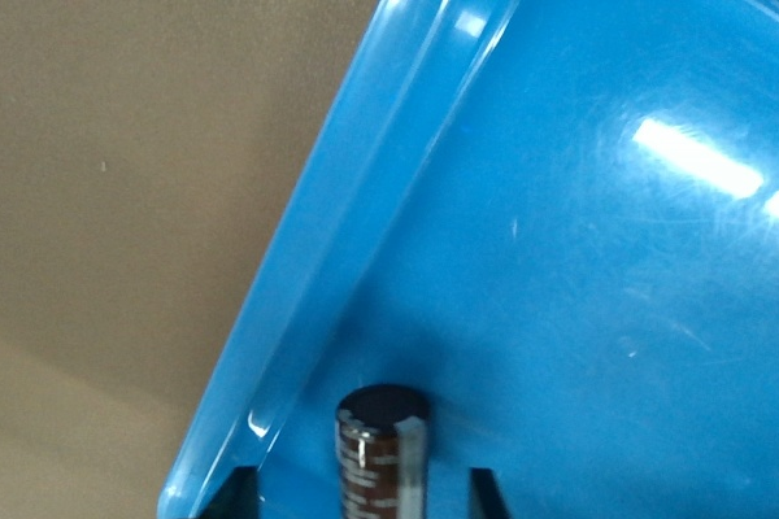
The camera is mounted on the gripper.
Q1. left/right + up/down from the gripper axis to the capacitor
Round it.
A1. 1 cm to the right / 2 cm up.

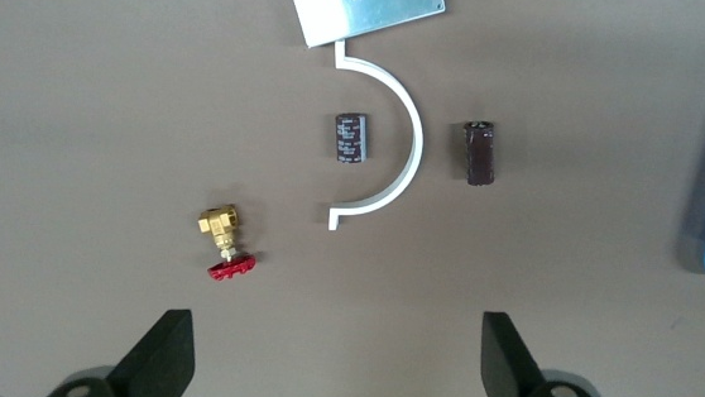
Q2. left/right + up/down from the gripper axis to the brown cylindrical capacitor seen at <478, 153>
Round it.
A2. 12 cm to the right / 3 cm up.

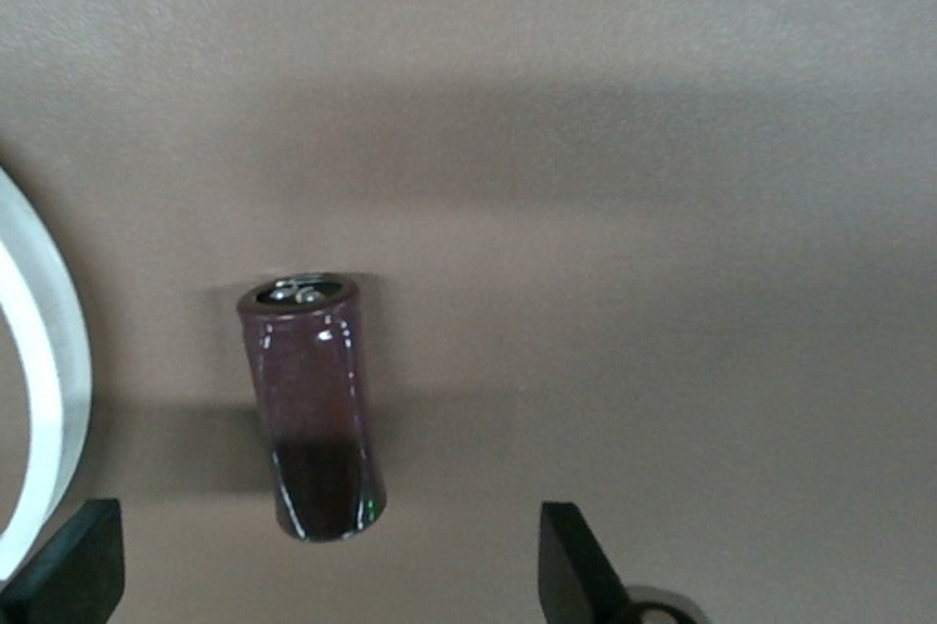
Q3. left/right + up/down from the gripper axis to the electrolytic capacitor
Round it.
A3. 0 cm to the left / 3 cm up.

